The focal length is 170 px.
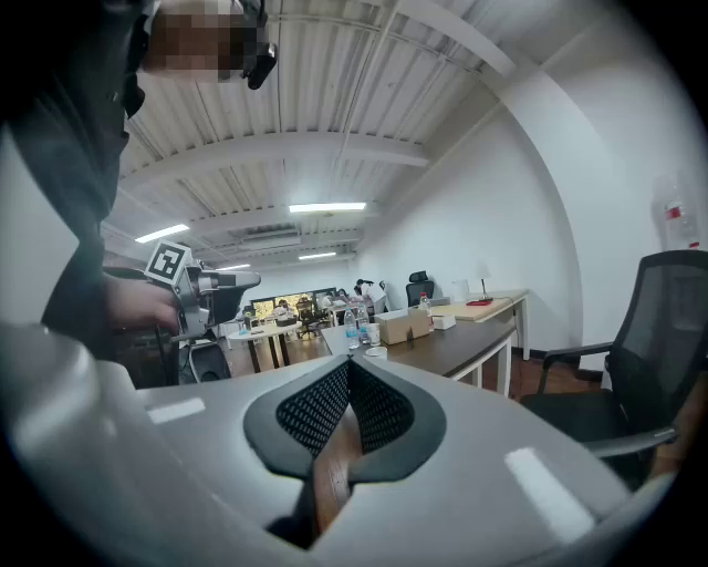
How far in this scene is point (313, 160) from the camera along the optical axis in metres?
1.990

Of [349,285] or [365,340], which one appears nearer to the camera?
[365,340]

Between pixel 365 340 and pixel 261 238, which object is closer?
pixel 365 340

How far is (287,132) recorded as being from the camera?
143.6cm

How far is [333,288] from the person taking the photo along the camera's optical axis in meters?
5.015

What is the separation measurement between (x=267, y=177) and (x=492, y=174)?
2.896m

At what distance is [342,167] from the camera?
224.6 centimetres

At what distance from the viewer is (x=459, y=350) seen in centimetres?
53.0

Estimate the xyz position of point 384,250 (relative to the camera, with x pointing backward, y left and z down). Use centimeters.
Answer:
(-380.9, -71.0, -60.0)

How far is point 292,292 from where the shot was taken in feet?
15.339

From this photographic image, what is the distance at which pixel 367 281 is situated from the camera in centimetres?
364.3

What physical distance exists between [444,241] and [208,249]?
5168mm

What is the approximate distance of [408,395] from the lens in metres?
0.061

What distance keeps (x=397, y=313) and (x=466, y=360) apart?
0.572m

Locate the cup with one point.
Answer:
(376,352)

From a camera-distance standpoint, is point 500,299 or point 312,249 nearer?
point 500,299

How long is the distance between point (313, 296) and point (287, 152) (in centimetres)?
390.2

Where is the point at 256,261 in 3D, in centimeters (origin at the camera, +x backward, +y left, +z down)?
(-448.6, 289.6, -43.0)
